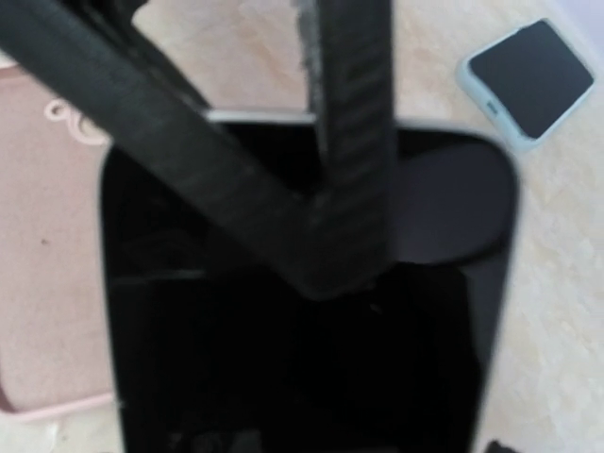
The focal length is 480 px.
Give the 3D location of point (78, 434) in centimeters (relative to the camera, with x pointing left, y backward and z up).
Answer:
(7.9, -15.6, -7.5)

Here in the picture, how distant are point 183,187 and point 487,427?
0.212 meters

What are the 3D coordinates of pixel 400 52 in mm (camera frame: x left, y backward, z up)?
(-67, -297, 113)

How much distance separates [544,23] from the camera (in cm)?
36.3

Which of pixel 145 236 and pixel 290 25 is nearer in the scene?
pixel 145 236

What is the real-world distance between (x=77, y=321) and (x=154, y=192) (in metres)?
0.125

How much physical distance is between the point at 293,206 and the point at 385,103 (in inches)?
0.72

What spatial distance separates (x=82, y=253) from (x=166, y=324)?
0.119 metres

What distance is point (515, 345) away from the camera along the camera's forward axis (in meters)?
0.239

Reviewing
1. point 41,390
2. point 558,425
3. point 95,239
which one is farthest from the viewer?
point 558,425

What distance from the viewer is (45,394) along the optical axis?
0.157m

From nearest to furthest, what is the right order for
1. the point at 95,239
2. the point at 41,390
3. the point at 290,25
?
1. the point at 41,390
2. the point at 95,239
3. the point at 290,25

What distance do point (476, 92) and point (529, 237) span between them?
3.97 inches

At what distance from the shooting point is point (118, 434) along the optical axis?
161mm

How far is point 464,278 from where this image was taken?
82mm

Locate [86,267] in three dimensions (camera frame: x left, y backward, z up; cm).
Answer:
(8.3, -18.0, -1.6)

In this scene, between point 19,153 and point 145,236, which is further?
point 19,153

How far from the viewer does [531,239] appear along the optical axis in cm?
27.3

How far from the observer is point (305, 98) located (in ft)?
0.831

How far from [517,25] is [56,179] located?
37.2 cm

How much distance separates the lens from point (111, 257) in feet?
0.243

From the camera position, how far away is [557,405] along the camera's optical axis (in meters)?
0.233

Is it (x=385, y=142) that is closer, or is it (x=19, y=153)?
(x=385, y=142)
